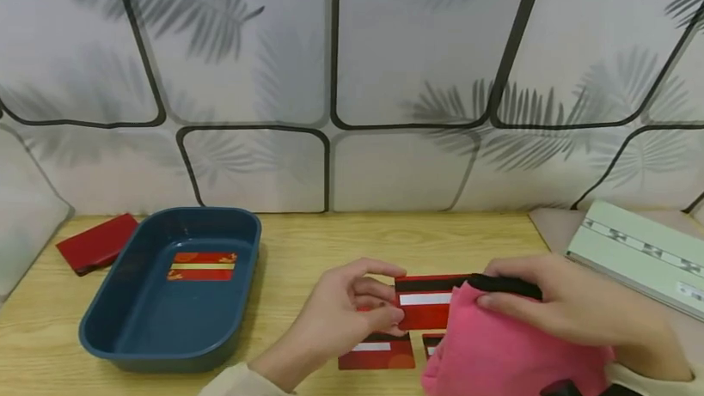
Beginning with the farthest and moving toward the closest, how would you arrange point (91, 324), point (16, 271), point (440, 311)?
point (16, 271) > point (91, 324) > point (440, 311)

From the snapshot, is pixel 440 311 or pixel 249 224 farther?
pixel 249 224

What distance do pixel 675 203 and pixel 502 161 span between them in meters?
0.32

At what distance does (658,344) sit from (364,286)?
22.5cm

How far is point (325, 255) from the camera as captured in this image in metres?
0.58

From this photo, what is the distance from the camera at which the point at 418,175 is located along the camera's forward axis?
582 millimetres

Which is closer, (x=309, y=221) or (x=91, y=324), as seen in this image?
(x=91, y=324)

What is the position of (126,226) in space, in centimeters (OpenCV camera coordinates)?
(-33.0, 4.6, 59.2)

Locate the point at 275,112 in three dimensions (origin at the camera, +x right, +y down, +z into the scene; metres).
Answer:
(-0.093, -0.115, 0.501)

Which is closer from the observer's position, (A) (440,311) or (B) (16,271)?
(A) (440,311)

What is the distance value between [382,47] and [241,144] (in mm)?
220

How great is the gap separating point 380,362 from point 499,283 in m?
0.20

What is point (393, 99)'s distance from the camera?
49.4 cm

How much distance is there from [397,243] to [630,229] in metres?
0.34

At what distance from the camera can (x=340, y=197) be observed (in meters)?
0.61

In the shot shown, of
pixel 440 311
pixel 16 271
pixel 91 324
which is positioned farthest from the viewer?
pixel 16 271

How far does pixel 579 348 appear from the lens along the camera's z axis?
318mm

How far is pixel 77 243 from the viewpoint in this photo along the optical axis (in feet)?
1.81

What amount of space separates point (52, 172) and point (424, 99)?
0.50 metres

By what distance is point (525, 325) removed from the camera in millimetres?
319

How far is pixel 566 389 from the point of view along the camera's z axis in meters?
0.31

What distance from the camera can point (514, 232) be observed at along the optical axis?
62.7 centimetres

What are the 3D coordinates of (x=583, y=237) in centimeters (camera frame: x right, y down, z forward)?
(32.4, 6.2, 58.9)
